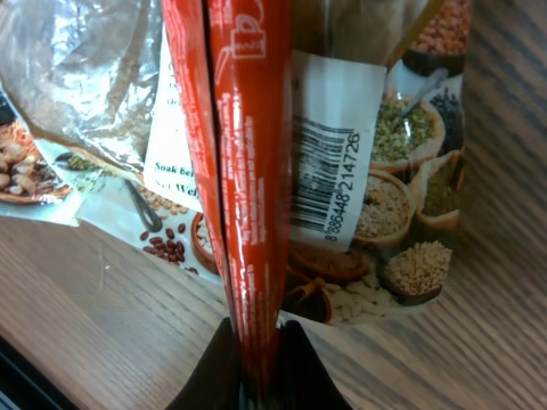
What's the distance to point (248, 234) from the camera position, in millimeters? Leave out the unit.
63
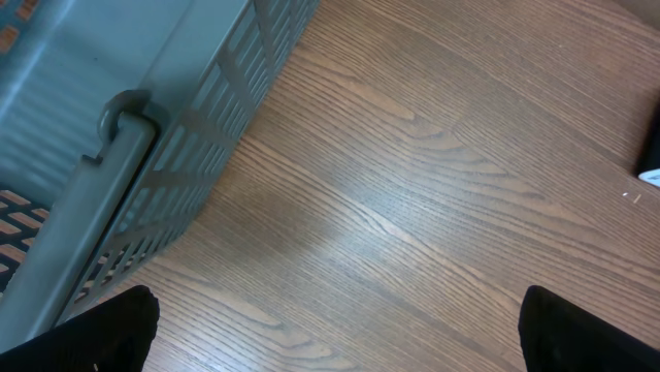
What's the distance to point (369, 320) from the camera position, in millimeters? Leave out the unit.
386
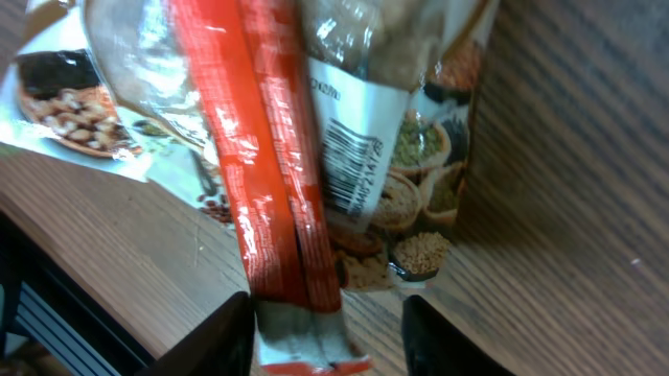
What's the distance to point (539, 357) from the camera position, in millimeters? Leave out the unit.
115
